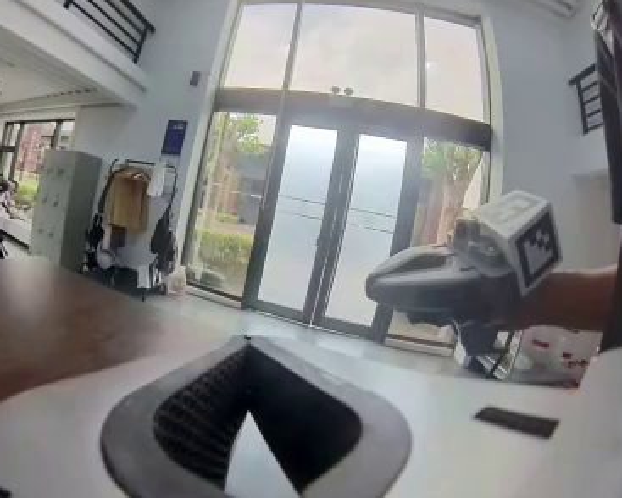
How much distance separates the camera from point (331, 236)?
about 9.7 feet
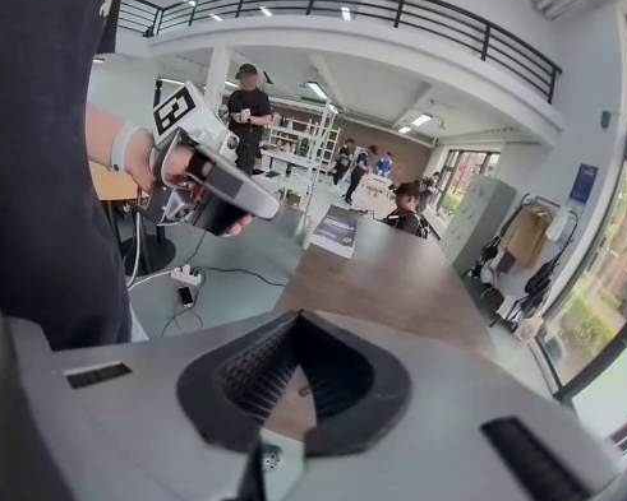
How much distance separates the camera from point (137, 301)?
about 3.4 feet
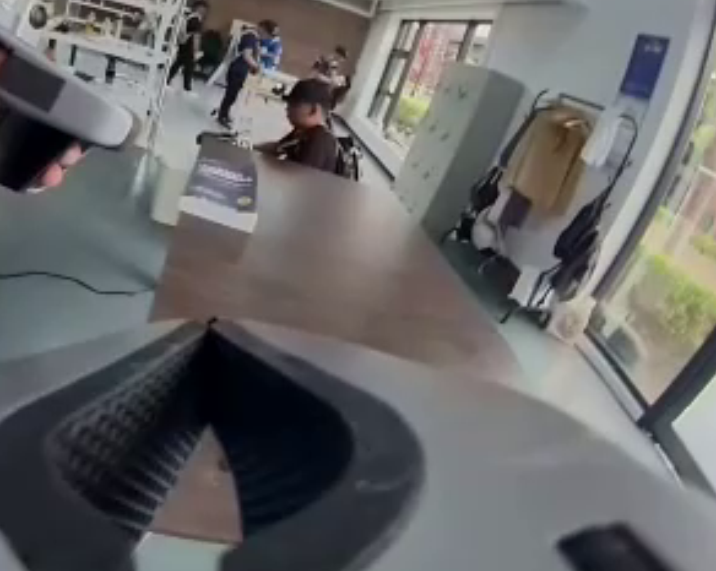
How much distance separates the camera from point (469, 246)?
about 12.3 feet
